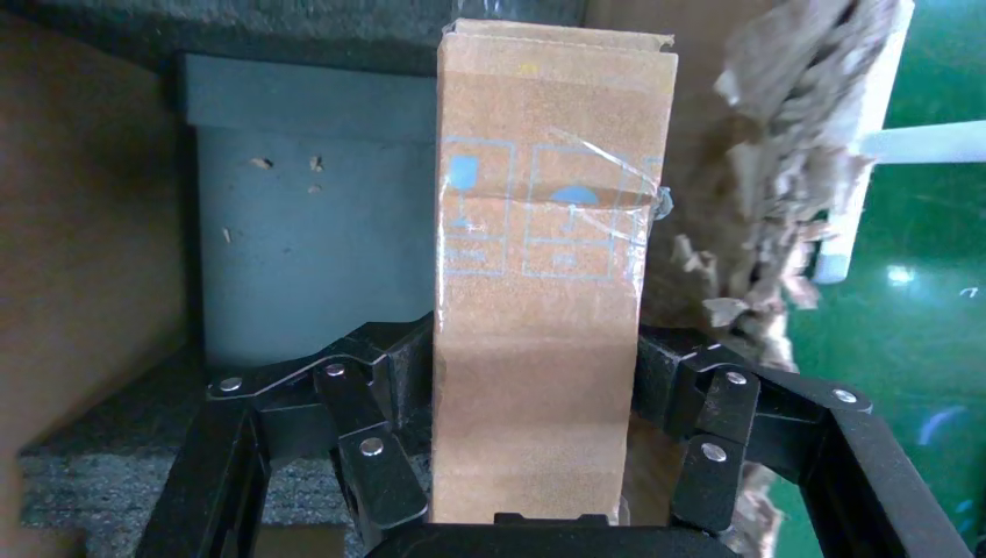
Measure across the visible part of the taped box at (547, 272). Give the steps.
Physical size ≈ 5.0 cm
Endpoints: (437, 271), (642, 274)
Size in the image = √((642 − 437)² + (274 − 271)²) = 205 px
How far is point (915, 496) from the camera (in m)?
0.078
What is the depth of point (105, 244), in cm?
28.8
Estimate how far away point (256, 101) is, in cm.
30.4
